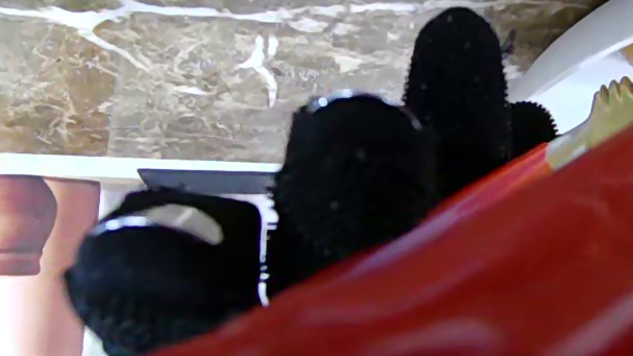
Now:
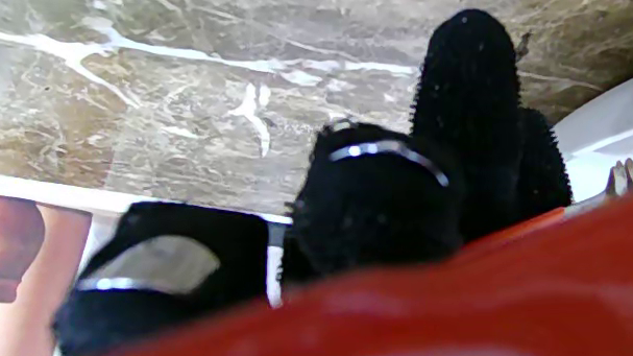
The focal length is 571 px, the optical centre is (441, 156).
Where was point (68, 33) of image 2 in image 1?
[81, 3]
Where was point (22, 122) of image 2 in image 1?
[32, 97]
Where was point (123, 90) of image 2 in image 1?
[134, 54]
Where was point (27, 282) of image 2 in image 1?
[48, 253]
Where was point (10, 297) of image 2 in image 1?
[35, 269]
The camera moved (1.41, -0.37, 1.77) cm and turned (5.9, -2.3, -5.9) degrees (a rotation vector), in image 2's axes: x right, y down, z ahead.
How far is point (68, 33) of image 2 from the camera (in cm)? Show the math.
Same point in image 1: (81, 3)
Lens distortion: small
Without the rotation = (81, 3) rotated by (-5.9, 2.3, 5.9) degrees = (134, 34)
Disparity in x = 134 - 68 = 66 px
Pixels from centre = 134 - 441 = -307 px
Depth = (focal length × move right - pixels from centre × move ahead) / disparity = (571 × 1.41 - (-307) × 1.77) / 66 = (805.11 - (-543.39)) / 66 = 1348.5 / 66 = 20.4 cm
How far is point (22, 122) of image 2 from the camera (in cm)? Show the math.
Same point in image 1: (32, 97)
Lens distortion: small
Without the rotation = (32, 97) rotated by (-5.9, 2.3, 5.9) degrees = (74, 118)
Disparity in x = 74 - 22 = 52 px
Pixels from centre = 74 - 441 = -367 px
Depth = (focal length × move right - pixels from centre × move ahead) / disparity = (571 × 1.41 - (-367) × 1.77) / 52 = (805.11 - (-649.59)) / 52 = 1454.7 / 52 = 28.0 cm
